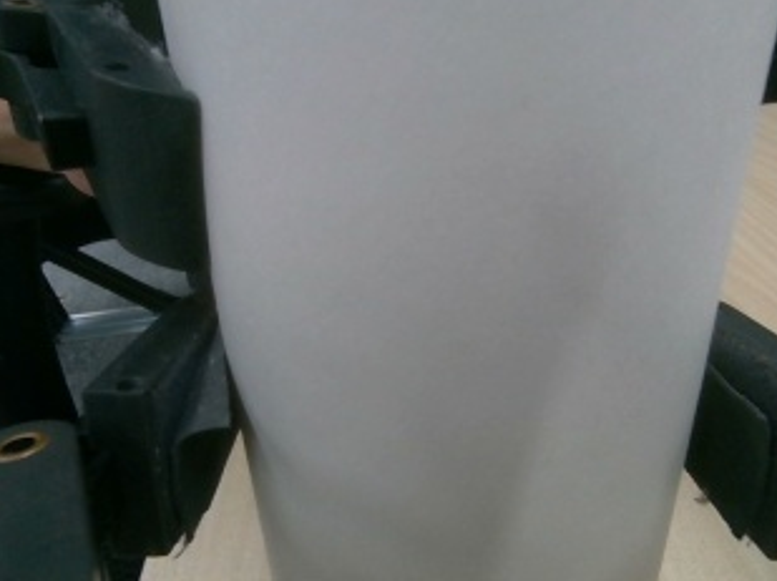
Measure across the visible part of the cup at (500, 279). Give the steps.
Physical size ≈ 5.7 cm
Edge pixels: (214, 279), (720, 279)
Apparent size = 720 − 214 = 506 px
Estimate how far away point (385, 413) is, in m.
0.057
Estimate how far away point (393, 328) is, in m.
0.052
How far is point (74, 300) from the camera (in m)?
1.292
